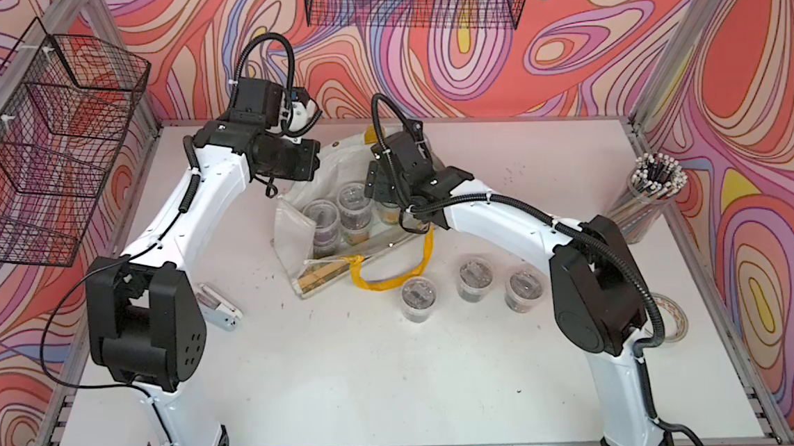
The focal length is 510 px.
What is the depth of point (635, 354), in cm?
57.5
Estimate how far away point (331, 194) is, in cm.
99.1
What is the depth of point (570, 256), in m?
0.538
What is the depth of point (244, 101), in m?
0.690
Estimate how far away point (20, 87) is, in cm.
74.3
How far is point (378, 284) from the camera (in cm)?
92.4
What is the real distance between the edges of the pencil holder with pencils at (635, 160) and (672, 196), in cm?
8.6
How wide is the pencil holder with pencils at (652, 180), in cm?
10.3
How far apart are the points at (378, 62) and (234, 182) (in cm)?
63.1
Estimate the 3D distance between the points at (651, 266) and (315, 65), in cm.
80.4
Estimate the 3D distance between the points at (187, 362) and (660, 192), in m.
0.794
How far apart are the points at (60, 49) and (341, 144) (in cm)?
48.6
